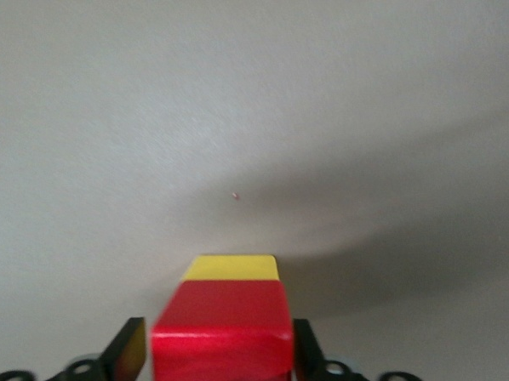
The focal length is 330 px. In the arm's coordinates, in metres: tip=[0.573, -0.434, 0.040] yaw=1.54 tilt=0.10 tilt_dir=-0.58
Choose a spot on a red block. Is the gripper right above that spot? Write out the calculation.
Red block: at (224, 341)
Going straight down, the gripper lands at: (218, 332)
Gap right in the image ≈ 0.007 m
Gap up in the image ≈ 0.020 m (as if seen from straight overhead; perspective puts the point's pixel below the landing spot)
Image right, in the arm's axes = (cos(yaw), sin(yaw)) = (cos(1.54), sin(1.54)) = (0.031, 1.000)
Image up, in the arm's axes = (-sin(yaw), cos(yaw)) = (-1.000, 0.031)
Move = gap right · image right + gap up · image up = 0.007 · (0.031, 1.000) + 0.020 · (-1.000, 0.031) = (-0.020, 0.008) m
New position = tip + move = (0.573, -0.434) + (-0.020, 0.008) = (0.553, -0.426) m
Distance to move = √((-0.020)² + 0.008²) = 0.022 m
Lined up (within 0.02 m)? 0.022 ≥ 0.02, so no
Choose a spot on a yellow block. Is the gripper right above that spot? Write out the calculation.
Yellow block: at (230, 269)
Going straight down, the gripper lands at: (218, 332)
Gap right in the image ≈ 0.005 m
Gap up in the image ≈ 0.024 m
Image right, in the arm's axes = (cos(yaw), sin(yaw)) = (cos(1.54), sin(1.54)) = (0.031, 1.000)
Image up, in the arm's axes = (-sin(yaw), cos(yaw)) = (-1.000, 0.031)
Move = gap right · image right + gap up · image up = 0.005 · (0.031, 1.000) + 0.024 · (-1.000, 0.031) = (-0.024, 0.006) m
New position = tip + move = (0.573, -0.434) + (-0.024, 0.006) = (0.549, -0.428) m
Distance to move = √((-0.024)² + 0.006²) = 0.025 m
Lined up (within 0.02 m)? 0.025 ≥ 0.02, so no
